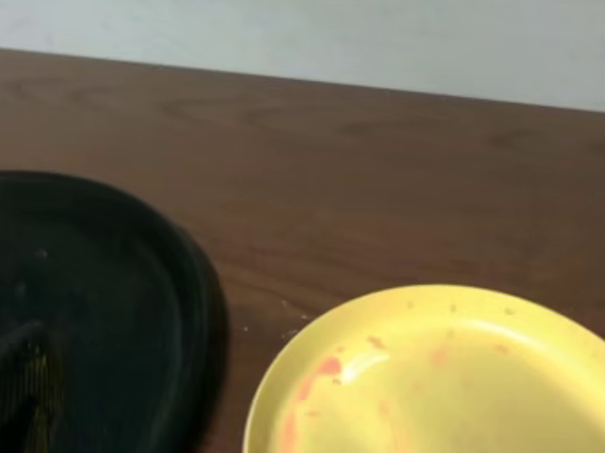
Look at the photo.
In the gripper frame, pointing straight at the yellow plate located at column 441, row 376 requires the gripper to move down.
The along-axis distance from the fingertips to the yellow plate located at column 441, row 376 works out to 147 millimeters.
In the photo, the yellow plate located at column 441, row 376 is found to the right of the gripper.
